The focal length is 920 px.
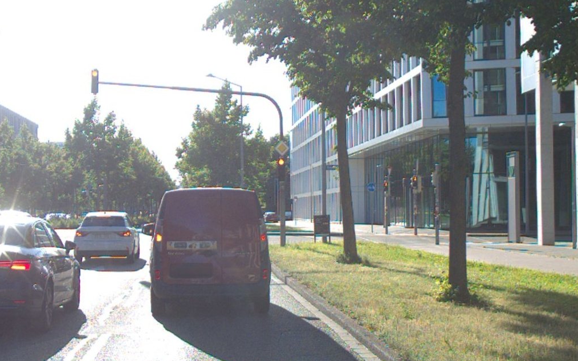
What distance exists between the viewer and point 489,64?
60.3 m

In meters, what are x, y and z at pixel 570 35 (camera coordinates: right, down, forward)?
(3.82, -1.89, 12.92)

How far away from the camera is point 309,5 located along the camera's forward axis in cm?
1589

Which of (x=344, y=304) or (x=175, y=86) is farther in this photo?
(x=175, y=86)

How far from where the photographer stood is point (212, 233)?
42.2 ft

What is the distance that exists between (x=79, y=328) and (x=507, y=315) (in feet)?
18.4

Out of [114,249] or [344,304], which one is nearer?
[344,304]

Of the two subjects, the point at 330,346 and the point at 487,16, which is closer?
the point at 330,346

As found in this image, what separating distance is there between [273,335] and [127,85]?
23.7 meters

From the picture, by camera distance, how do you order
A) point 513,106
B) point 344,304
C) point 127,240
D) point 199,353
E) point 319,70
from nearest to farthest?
point 199,353 → point 344,304 → point 319,70 → point 127,240 → point 513,106

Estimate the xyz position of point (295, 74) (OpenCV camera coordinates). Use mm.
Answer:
(172, -2748, 25141)

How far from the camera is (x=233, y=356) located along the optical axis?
9.48m

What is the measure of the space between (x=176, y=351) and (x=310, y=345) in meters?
1.52

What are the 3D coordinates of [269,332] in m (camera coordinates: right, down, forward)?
(-0.24, 1.79, 11.27)

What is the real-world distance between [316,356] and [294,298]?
644 cm

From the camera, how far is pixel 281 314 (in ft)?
44.5

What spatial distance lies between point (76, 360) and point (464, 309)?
584 cm

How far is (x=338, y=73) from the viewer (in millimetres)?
23670

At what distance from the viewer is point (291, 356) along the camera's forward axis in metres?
9.51

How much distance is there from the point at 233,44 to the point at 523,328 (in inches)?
642

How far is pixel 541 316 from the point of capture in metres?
12.1

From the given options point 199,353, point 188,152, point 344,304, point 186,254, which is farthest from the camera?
point 188,152

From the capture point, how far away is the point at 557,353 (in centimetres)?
868
